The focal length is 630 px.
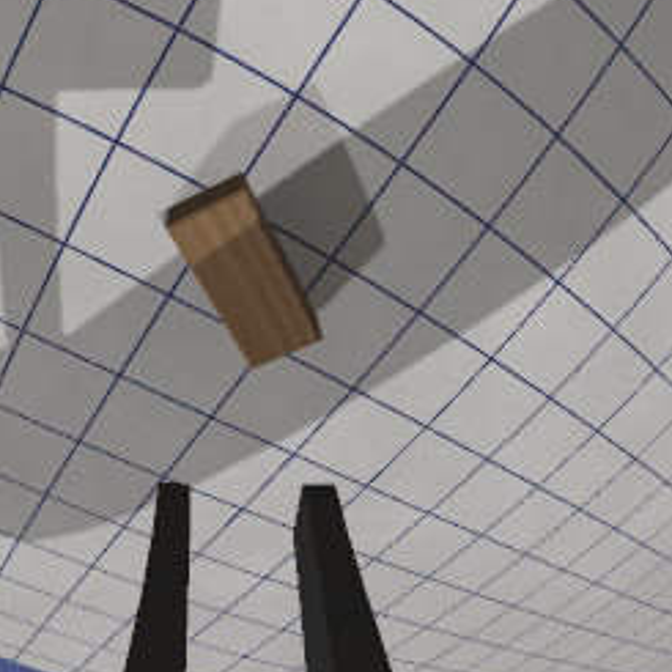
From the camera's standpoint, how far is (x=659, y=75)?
0.167 m

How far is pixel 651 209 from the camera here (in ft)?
0.630

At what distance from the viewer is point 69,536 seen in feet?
0.771

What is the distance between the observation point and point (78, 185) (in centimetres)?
15.8

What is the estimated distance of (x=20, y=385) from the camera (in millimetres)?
190

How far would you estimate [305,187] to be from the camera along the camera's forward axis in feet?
0.559

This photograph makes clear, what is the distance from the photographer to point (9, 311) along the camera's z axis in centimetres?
17.5

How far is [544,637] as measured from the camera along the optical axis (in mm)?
344
